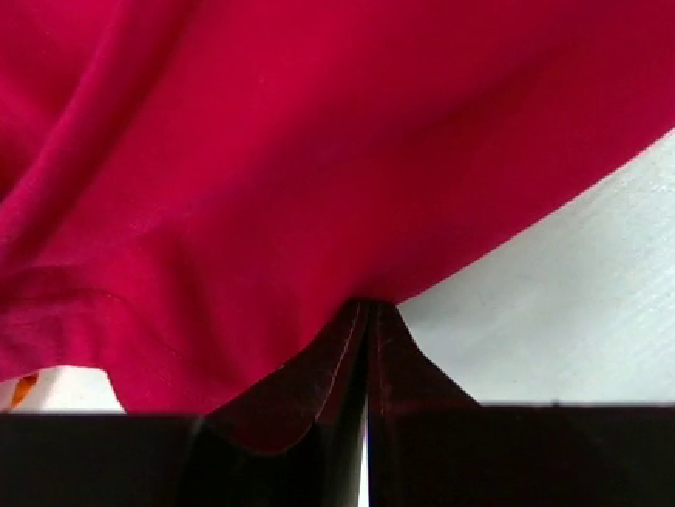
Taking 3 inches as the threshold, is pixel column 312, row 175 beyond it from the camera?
yep

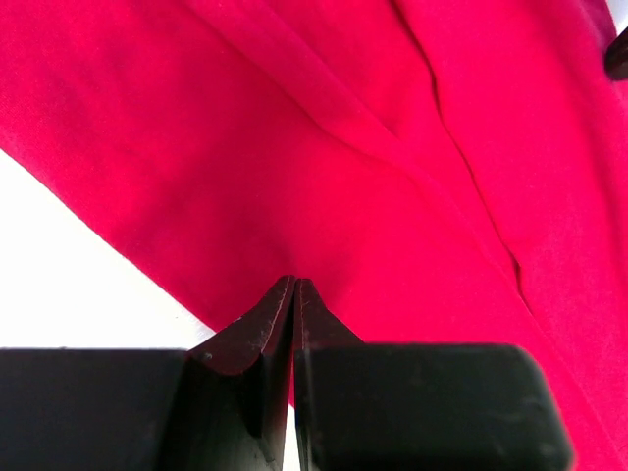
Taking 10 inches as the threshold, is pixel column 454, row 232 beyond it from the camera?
nope

